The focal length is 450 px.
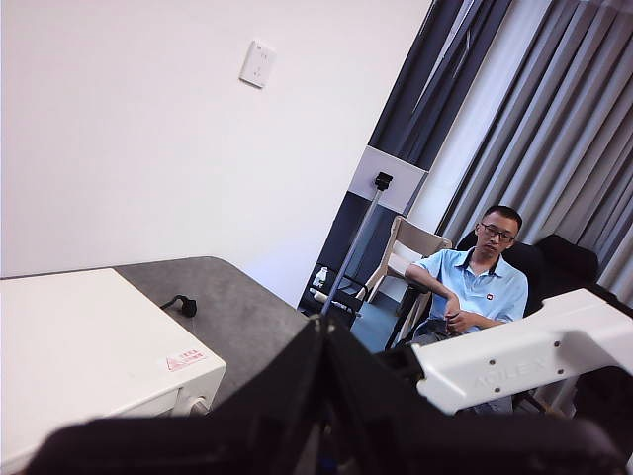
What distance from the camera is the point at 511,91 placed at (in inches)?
128.18

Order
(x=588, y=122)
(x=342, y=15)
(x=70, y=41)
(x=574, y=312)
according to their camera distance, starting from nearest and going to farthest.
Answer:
1. (x=574, y=312)
2. (x=70, y=41)
3. (x=342, y=15)
4. (x=588, y=122)

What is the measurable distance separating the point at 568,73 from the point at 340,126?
239.5 centimetres

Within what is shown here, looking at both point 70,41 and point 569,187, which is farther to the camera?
point 569,187

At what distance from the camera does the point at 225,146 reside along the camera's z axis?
1.080 m

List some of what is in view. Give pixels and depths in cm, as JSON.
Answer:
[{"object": "seated person", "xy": [475, 287], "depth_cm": 225.4}]

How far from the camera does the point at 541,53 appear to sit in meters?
3.143

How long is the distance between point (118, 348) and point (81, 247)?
1.762 feet

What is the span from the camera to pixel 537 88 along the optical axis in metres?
3.198

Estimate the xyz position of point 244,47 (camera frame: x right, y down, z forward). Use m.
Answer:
(-0.171, -0.414, 0.976)

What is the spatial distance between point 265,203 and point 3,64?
0.796m

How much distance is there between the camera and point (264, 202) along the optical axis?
4.417 feet

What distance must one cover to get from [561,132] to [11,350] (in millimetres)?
3528

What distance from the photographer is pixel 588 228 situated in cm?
330.9

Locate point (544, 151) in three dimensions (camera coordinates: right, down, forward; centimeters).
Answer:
(158.8, -62.4, 325.5)

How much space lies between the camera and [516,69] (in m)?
3.216

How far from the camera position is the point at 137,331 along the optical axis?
45.5 centimetres

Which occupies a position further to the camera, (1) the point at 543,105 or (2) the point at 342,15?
(1) the point at 543,105
